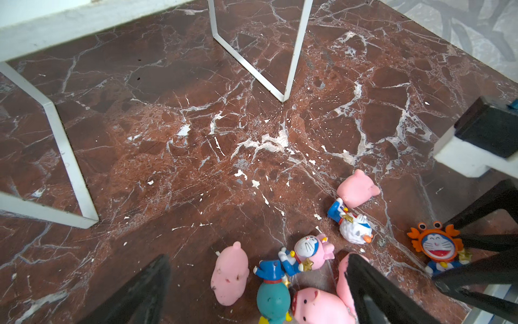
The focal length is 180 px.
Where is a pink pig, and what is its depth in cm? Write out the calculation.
Position in the image: (231, 272)
Edges: (214, 268), (247, 278)
Apparent size = √((247 - 214)² + (278 - 268)²) = 34 px
Actual size ≈ 2.9 cm
Distance = focal length · actual size / apparent size = 180 · 2.9 / 34 = 15.4 cm
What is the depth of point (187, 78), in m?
0.303
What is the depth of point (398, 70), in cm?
33.8
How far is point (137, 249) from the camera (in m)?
0.189
